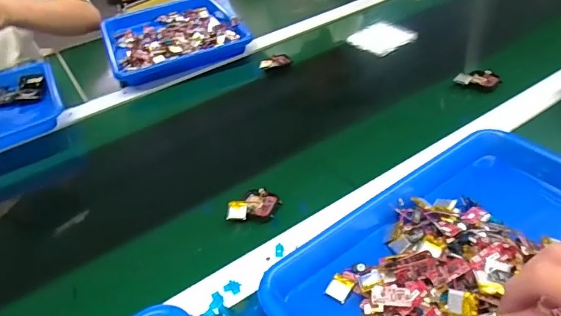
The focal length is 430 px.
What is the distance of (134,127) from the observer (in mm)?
733

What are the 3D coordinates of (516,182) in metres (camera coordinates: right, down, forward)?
(0.258, 0.027, 0.466)

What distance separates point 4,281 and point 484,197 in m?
1.10

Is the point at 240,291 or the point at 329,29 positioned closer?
the point at 240,291

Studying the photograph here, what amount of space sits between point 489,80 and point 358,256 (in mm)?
349

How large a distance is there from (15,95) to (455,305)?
683mm

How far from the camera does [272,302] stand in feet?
1.15

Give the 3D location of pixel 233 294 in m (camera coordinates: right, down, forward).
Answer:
(-0.042, 0.124, 0.387)

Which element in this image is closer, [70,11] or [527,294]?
[527,294]

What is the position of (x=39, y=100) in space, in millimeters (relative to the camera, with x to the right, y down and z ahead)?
(-391, -92, 692)

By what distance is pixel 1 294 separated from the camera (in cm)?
104.7

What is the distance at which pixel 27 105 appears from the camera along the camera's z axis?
0.69m

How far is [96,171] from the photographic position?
1129mm

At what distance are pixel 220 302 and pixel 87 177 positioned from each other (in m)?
0.86

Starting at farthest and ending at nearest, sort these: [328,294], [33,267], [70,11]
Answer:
[33,267] > [70,11] > [328,294]

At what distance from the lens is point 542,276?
24.4cm

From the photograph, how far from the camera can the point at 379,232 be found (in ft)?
1.38

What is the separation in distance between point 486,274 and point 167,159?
3.195 feet

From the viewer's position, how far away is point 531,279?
249 millimetres

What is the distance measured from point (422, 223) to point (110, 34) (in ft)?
2.39

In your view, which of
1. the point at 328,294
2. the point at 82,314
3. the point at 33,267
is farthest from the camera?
the point at 33,267

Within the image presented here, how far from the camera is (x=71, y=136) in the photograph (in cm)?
67.9

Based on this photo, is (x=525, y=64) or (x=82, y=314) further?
(x=525, y=64)
